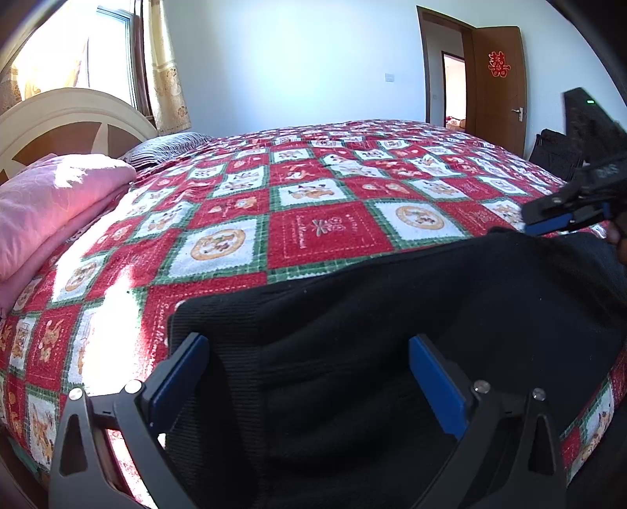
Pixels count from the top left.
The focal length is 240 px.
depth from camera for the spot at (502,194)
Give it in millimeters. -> 280 millimeters
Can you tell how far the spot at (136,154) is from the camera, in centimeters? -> 79.8 centimeters
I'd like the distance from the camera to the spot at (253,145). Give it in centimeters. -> 67.1 centimeters
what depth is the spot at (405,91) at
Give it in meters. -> 1.837 meters
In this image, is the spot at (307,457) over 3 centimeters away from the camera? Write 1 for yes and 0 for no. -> 1
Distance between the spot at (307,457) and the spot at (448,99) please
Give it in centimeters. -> 512.9 centimeters
